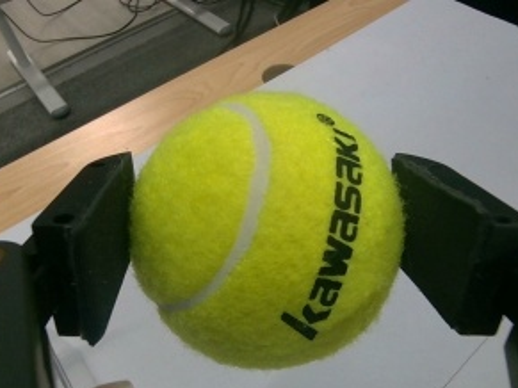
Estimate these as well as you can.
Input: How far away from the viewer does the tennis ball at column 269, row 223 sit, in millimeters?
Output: 81 millimeters
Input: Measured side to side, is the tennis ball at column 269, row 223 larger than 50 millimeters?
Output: yep
